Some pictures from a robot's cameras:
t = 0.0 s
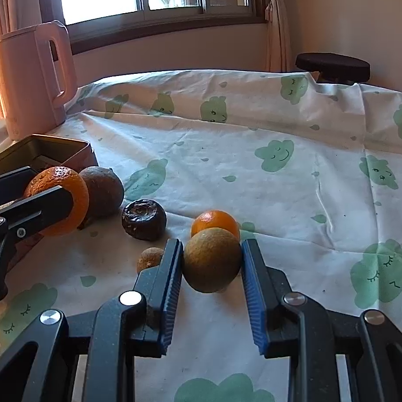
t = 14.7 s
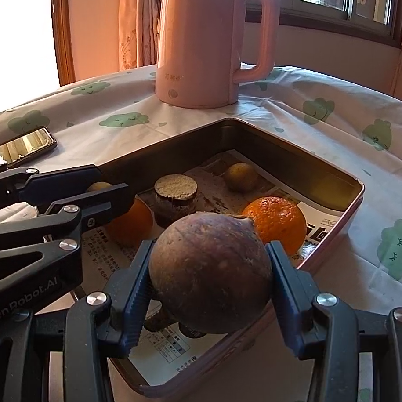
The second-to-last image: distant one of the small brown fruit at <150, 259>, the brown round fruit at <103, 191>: brown round fruit
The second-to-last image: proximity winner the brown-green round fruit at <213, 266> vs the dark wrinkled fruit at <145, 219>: brown-green round fruit
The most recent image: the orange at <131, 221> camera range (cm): 17.3
